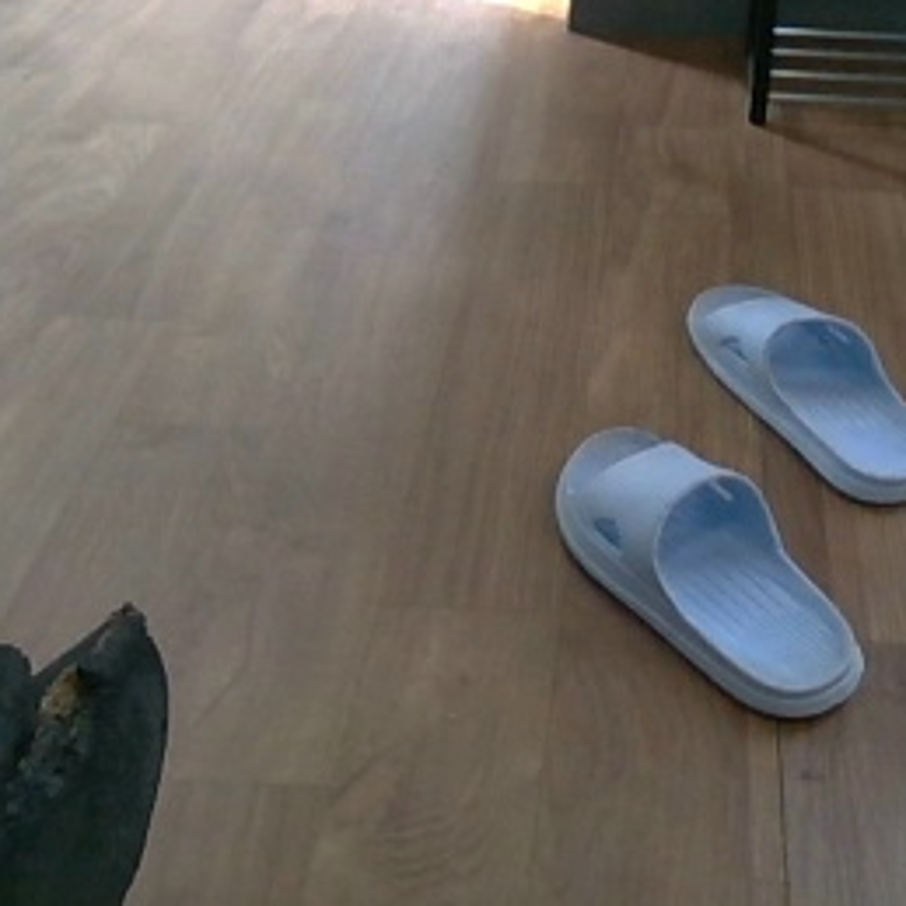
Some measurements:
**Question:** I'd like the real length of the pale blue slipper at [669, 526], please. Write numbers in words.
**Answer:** twenty-two centimetres

